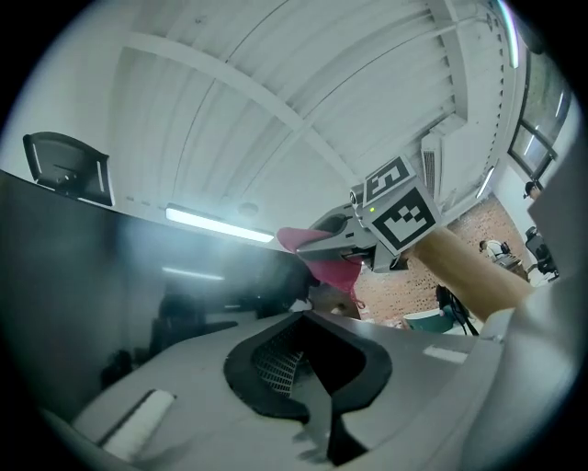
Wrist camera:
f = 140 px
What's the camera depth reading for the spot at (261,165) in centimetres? 123
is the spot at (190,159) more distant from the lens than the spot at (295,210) No
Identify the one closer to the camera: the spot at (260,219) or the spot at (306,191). spot at (306,191)
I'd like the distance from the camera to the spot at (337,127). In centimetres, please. 102
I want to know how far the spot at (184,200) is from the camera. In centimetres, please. 132
